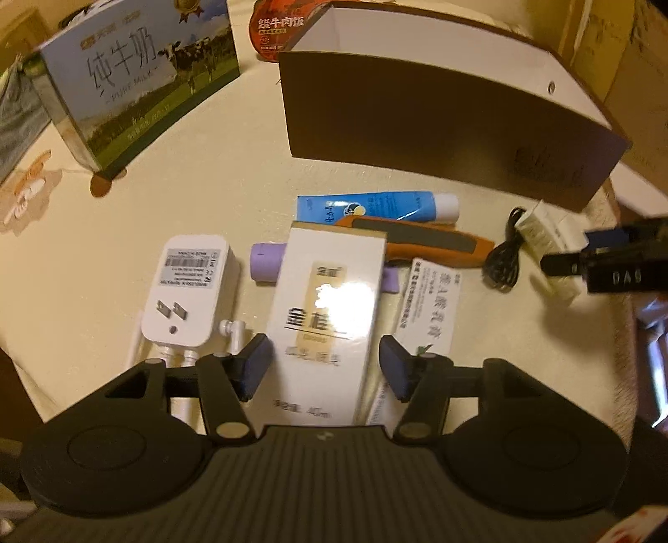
(1) I need to know: is the spot at pixel <299, 280> nearer the camera than the spot at pixel <352, 177> is?
Solution: Yep.
(2) What's the distance to the white carton located at <329, 309> from the camera position? No need to be exact. Write numbers in words.
Solution: One hundred fifty-five millimetres.
(3) From the camera's viewpoint, is the spot at pixel <325, 412> closer in than the spot at pixel <177, 196>?
Solution: Yep.
(4) Compared with the spot at pixel <318, 403>, is the spot at pixel <80, 382> closer to the camera?
Solution: Nope.
(5) What's the straight distance from the spot at pixel <325, 412> over to the white carton located at <329, 309>? No need to be exact. Write numbers in words.
Solution: Fifty-two millimetres.
(6) Along the viewing direction, how far away is the spot at pixel <564, 348>? No need to be exact. Write numbers in words.
Solution: One hundred ninety-seven millimetres.
(7) Next, the distance between the spot at pixel <80, 382> and the spot at pixel <318, 403>. No need to be exact. Write numbers in words.
Solution: Two hundred seventeen millimetres.
